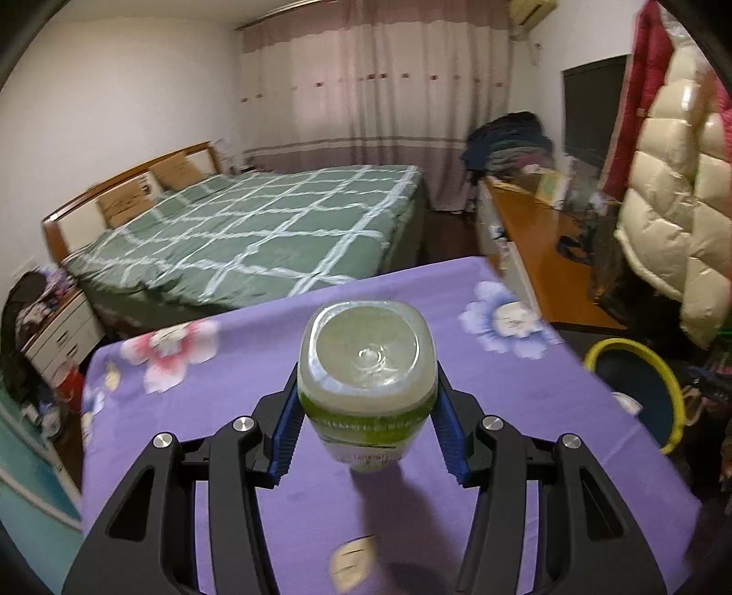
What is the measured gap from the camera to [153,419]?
0.23m

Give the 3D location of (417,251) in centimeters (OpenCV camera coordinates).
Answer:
(30.5, -28.3, 153.2)

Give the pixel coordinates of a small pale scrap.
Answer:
[352,563]

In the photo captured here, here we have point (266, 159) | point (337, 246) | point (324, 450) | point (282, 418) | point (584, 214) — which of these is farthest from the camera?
point (266, 159)

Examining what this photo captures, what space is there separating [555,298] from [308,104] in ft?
9.69

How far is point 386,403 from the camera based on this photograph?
0.08 m

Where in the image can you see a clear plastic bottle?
(366, 380)

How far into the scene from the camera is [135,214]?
1449 millimetres

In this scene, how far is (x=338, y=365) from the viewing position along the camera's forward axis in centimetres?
9.2

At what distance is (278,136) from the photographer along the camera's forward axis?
2.67 meters

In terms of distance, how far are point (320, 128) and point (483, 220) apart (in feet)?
6.53

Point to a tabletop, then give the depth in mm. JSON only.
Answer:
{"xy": [256, 366], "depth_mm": 299}

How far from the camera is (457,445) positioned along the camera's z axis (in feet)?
0.22

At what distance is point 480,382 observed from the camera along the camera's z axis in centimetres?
26.6

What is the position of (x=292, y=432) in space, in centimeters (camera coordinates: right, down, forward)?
(-2.3, 4.2, 8.1)

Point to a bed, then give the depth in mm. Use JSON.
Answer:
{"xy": [256, 229], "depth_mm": 1131}

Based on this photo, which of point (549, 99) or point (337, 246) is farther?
point (549, 99)

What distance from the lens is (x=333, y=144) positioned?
2.63m

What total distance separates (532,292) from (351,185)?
4.018 ft

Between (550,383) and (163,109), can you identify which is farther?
(163,109)

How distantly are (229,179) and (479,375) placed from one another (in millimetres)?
2572
